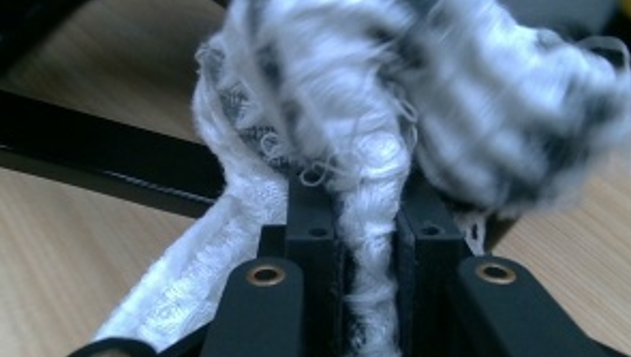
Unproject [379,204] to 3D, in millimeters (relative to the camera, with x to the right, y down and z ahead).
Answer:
(11, 4, 82)

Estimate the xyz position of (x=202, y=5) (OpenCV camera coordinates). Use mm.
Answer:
(-70, -106, 282)

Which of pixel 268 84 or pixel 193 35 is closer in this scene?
pixel 268 84

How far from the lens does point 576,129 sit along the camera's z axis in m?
0.09

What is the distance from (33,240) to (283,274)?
142 mm

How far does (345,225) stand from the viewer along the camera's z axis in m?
0.08

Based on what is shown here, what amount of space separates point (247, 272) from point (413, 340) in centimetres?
3.0

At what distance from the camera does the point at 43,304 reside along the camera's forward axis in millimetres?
157

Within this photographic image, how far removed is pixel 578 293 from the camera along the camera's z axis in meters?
0.20

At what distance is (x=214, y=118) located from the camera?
102mm

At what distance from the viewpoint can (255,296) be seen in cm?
6.4

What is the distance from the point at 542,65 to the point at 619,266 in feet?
0.56

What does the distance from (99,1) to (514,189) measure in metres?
0.26

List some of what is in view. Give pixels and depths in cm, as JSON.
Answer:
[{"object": "white-and-black cloth", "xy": [420, 84], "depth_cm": 8.8}]

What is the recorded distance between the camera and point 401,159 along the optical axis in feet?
0.27

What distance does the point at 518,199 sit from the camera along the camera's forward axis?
96 millimetres

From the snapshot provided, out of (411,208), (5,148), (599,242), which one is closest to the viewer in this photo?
(411,208)

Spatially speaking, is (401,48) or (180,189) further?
(180,189)
